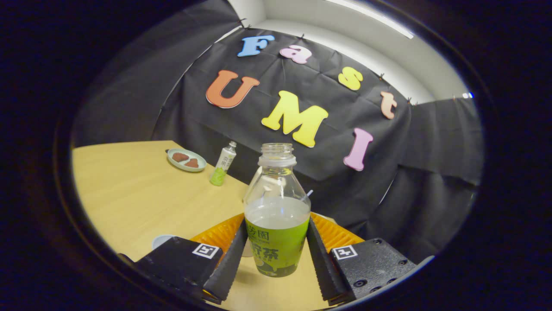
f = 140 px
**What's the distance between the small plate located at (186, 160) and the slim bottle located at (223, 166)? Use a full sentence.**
In the real scene, the small plate located at (186, 160) and the slim bottle located at (223, 166) are separated by 22.3 centimeters, point to point.

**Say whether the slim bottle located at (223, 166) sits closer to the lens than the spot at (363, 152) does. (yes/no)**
Yes

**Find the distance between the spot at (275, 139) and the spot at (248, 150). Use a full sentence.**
Measured point to point, the spot at (275, 139) and the spot at (248, 150) are 17.1 centimeters apart.

